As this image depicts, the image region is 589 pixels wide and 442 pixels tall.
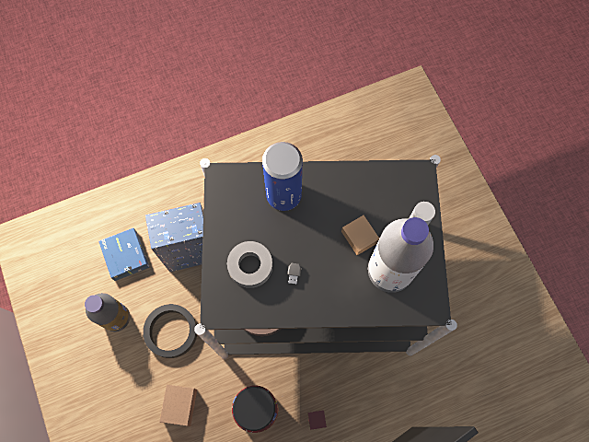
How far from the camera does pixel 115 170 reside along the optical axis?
1971 mm

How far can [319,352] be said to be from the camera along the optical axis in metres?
1.18

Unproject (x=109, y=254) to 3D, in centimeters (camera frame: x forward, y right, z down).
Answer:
(121.6, -36.2, 6.6)

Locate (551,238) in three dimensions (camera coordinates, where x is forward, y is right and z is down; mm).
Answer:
(1904, 791, 52)

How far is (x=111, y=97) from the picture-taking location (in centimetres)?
205.5

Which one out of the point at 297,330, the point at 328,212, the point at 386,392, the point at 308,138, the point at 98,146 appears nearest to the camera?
the point at 328,212

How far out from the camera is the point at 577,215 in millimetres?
1928

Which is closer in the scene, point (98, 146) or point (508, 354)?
point (508, 354)

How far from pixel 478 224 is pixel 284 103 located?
964mm

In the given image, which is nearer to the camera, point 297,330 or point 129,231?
point 297,330

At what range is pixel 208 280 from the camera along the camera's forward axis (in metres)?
0.90

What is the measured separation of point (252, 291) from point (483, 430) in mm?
559

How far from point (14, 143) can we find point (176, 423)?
128.6 centimetres

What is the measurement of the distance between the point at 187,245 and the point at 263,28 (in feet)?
4.13

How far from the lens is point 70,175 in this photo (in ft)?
6.45

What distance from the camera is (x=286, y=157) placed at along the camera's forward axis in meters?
0.81

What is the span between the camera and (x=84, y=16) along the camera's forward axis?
2155 mm
